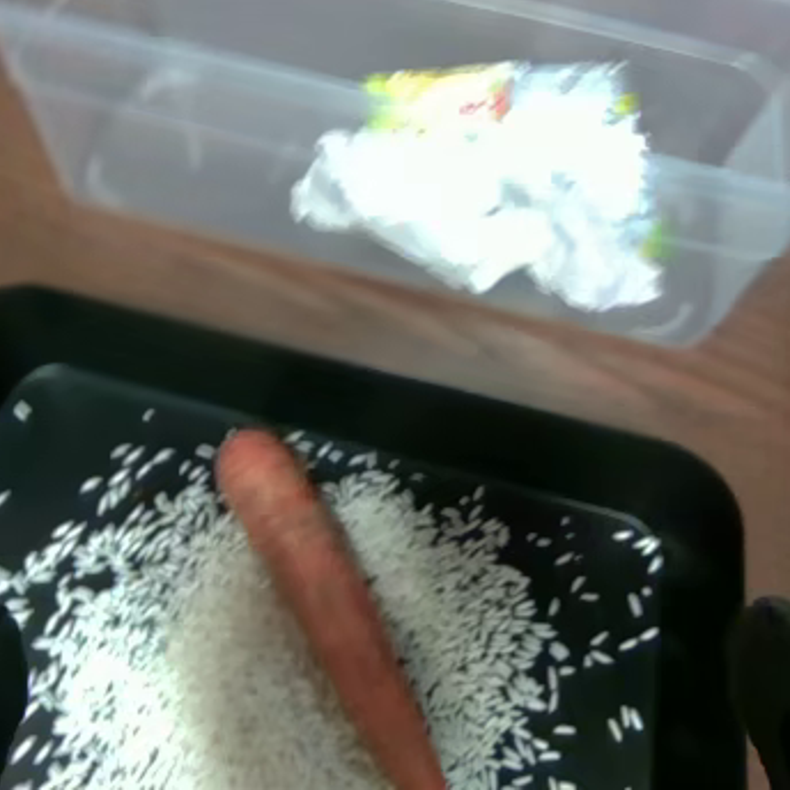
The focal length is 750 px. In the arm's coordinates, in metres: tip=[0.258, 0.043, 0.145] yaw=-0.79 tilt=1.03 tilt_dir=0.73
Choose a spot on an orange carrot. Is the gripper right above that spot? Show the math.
Orange carrot: pixel (318, 607)
Where the gripper would land: (322, 763)
Offset right in the image ≈ -0.004 m
Offset up in the image ≈ 0.040 m
Image right, in the arm's axes = (cos(yaw), sin(yaw)) = (cos(-0.79), sin(-0.79)) = (0.704, -0.710)
Image up, in the arm's axes = (-sin(yaw), cos(yaw)) = (0.710, 0.704)
Move = offset right × image right + offset up × image up = -0.004 × (0.704, -0.710) + 0.040 × (0.710, 0.704) = (0.026, 0.031) m
Goal = tip + move = (0.258, 0.043) + (0.026, 0.031) = (0.284, 0.074) m
Distance to move = √(0.026² + 0.031²) = 0.040 m
Lined up (within 0.02 m)? 0.040 ≥ 0.02, so no
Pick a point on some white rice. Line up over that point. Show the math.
White rice: pixel (187, 655)
Where the gripper would land: (322, 763)
Offset right in the image ≈ -0.044 m
Offset up in the image ≈ 0.029 m
Image right, in the arm's axes = (cos(yaw), sin(yaw)) = (cos(-0.79), sin(-0.79)) = (0.704, -0.710)
Image up, in the arm's axes = (-sin(yaw), cos(yaw)) = (0.710, 0.704)
Move = offset right × image right + offset up × image up = -0.044 × (0.704, -0.710) + 0.029 × (0.710, 0.704) = (-0.010, 0.052) m
Goal = tip + move = (0.258, 0.043) + (-0.010, 0.052) = (0.248, 0.095) m
Distance to move = √((-0.010)² + 0.052²) = 0.053 m
Lined up already (within 0.02 m)? 0.053 ≥ 0.02, so no
